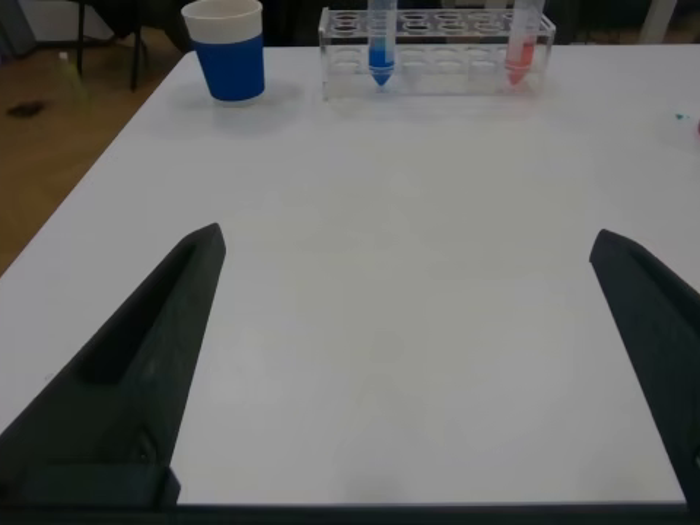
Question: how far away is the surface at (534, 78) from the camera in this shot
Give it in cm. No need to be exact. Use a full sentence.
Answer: The surface at (534, 78) sits 52 cm from the camera.

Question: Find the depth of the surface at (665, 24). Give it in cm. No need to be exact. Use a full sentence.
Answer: The surface at (665, 24) is at a depth of 162 cm.

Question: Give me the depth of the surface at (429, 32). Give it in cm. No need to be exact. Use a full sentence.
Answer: In this image, the depth of the surface at (429, 32) is roughly 49 cm.

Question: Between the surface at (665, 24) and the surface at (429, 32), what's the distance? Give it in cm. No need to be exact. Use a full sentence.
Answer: From the surface at (665, 24) to the surface at (429, 32) it is 165 cm.

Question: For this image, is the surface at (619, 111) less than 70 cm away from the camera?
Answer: yes

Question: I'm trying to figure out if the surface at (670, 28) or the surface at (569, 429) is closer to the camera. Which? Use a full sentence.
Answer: Out of the surface at (670, 28) and the surface at (569, 429), closest to the camera is the surface at (569, 429).

